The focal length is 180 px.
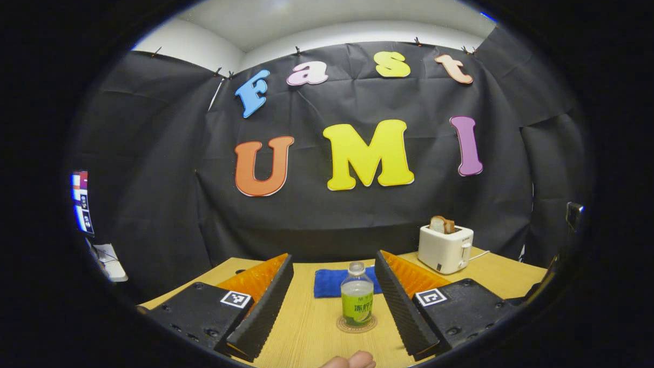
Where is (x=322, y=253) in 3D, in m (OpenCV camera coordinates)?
(-0.018, 0.301, 0.614)

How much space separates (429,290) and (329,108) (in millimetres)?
731

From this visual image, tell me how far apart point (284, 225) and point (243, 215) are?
193 mm

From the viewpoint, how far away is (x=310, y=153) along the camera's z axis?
65.5 centimetres

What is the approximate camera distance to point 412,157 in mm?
588

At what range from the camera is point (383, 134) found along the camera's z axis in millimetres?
607

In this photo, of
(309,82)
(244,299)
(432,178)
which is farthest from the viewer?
(309,82)

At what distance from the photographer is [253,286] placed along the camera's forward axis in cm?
8.7

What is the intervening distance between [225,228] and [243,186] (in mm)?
251

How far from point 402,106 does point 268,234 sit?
0.82 metres

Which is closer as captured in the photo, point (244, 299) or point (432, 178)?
point (244, 299)

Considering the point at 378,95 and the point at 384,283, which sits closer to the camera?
the point at 384,283

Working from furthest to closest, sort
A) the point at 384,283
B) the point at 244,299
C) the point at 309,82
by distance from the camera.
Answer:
the point at 309,82
the point at 384,283
the point at 244,299

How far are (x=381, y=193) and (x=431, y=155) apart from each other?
0.27 meters

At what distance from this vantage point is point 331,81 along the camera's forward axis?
2.214ft

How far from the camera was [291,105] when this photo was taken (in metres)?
0.70

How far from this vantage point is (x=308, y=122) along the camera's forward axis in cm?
67.6

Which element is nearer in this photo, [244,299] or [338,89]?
[244,299]

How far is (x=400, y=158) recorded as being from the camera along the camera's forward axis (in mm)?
592

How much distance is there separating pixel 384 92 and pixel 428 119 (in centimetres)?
23.0

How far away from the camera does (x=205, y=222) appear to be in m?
0.65

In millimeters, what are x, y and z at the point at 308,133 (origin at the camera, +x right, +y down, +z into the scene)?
(-75, -234, 671)

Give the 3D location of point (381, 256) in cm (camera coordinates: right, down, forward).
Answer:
(4.7, 7.2, 13.3)
